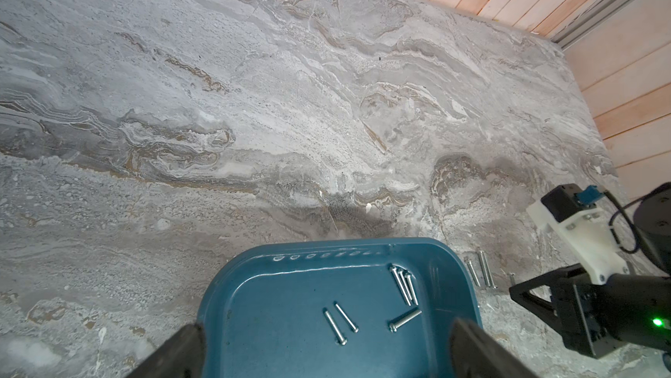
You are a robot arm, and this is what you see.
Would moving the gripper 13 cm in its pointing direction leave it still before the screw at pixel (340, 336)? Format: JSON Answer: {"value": false}
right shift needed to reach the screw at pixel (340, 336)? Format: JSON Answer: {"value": true}
